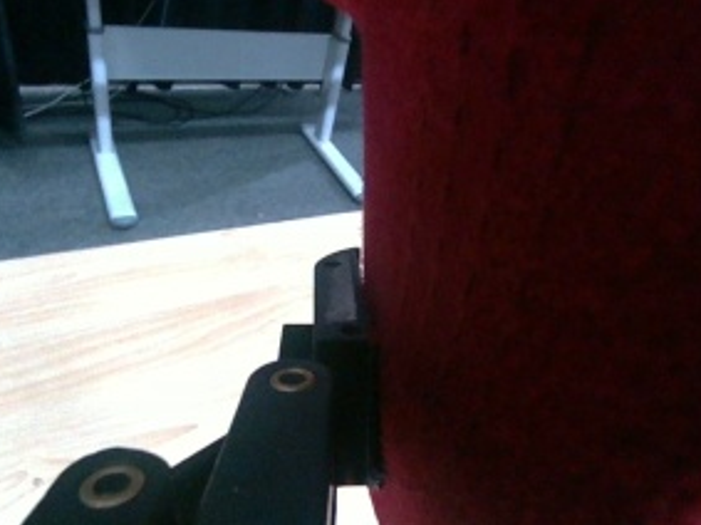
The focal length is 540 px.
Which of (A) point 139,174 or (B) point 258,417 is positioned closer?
(B) point 258,417

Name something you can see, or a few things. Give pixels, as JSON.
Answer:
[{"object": "red cloth", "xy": [598, 263]}]

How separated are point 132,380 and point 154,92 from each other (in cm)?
197.5

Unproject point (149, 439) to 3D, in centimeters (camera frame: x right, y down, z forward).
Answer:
(-12.4, 10.9, 32.2)

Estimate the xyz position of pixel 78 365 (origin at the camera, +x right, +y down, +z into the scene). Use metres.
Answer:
(-0.184, 0.069, 0.351)

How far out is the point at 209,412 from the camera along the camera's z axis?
345 millimetres

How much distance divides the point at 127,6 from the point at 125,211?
0.776 meters

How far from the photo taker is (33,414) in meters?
0.316

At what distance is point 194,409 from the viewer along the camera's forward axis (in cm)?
34.4

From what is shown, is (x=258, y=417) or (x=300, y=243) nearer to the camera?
(x=258, y=417)

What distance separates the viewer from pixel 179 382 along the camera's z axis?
35.9cm

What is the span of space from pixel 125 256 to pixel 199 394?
0.518 ft

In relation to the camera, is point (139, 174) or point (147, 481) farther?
point (139, 174)

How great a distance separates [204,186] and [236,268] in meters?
1.259

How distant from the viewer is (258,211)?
160.6 cm

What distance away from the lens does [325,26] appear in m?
2.170

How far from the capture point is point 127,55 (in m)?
1.503

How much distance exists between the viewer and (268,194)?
1.691 meters
